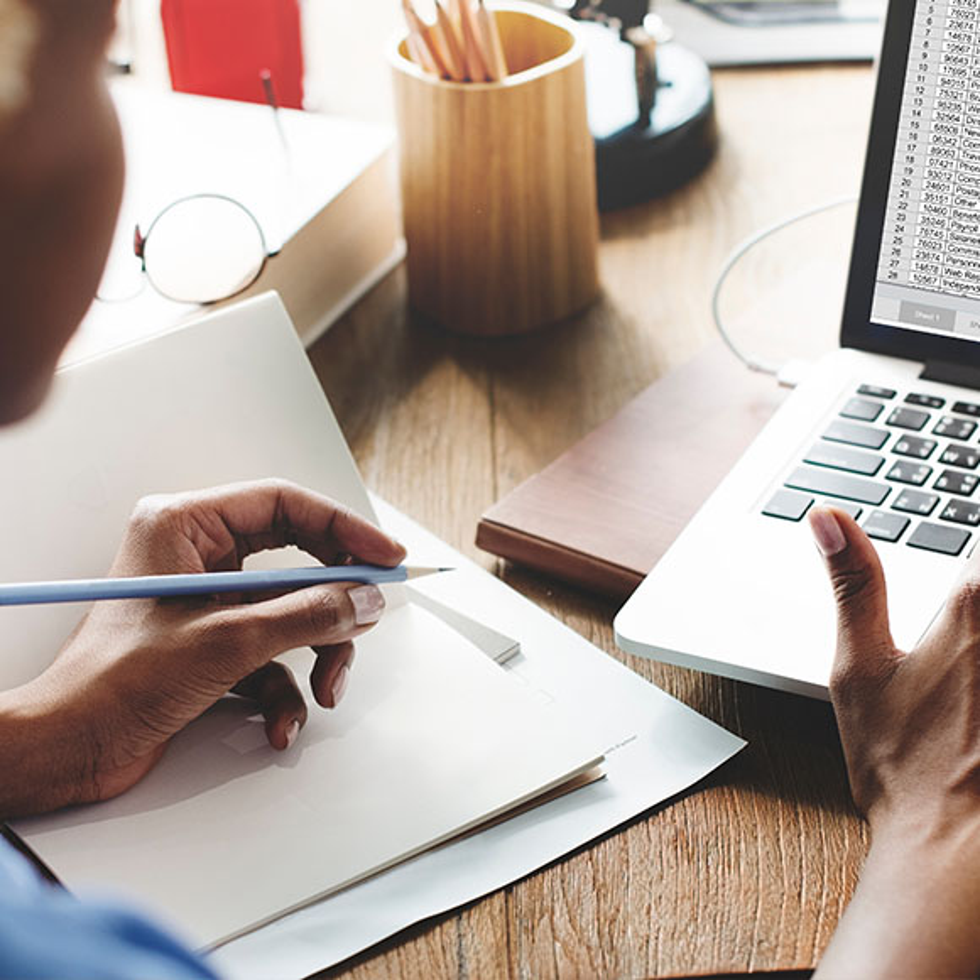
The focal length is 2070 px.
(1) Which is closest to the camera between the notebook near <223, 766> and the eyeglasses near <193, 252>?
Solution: the notebook
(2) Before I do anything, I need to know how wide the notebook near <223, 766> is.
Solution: 19.6cm
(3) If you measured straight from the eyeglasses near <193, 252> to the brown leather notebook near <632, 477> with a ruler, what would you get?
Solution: 24.2cm
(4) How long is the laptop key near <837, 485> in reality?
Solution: 4.2cm
